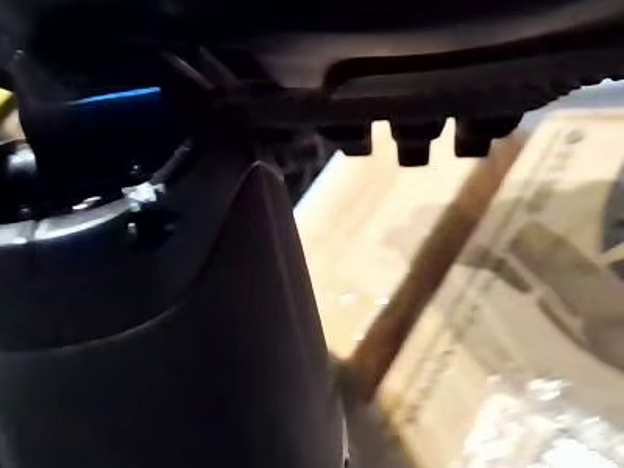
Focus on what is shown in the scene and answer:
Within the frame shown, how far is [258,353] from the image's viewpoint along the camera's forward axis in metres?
0.071

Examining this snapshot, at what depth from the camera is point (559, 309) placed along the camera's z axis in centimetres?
15.7

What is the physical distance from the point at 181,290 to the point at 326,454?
0.146 ft

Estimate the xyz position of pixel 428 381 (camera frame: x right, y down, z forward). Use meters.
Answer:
(0.043, 0.054, 0.177)

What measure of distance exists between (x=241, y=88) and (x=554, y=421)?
134mm

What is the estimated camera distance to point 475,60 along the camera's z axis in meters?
0.066

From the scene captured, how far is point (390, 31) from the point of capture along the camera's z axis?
6.2 cm

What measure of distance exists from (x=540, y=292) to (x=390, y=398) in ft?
0.218

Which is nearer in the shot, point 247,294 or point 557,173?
point 247,294

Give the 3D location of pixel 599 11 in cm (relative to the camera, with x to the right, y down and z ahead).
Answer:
(3.8, -2.9, 5.8)

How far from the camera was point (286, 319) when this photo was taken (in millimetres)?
75

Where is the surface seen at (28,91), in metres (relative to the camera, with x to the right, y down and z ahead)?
(-0.041, -0.021, 0.069)

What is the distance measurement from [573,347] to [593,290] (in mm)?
20

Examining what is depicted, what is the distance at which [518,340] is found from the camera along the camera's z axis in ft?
0.531

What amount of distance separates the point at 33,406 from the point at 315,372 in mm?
41

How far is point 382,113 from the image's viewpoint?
2.86 inches

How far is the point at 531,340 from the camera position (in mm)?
159

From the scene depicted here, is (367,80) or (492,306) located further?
(492,306)

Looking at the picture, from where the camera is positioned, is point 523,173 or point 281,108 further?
point 523,173

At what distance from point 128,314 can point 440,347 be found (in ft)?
0.474

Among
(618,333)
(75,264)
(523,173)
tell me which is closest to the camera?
(75,264)

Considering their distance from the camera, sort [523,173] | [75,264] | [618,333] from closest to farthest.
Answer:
[75,264] < [618,333] < [523,173]

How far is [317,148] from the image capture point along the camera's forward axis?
0.085 meters
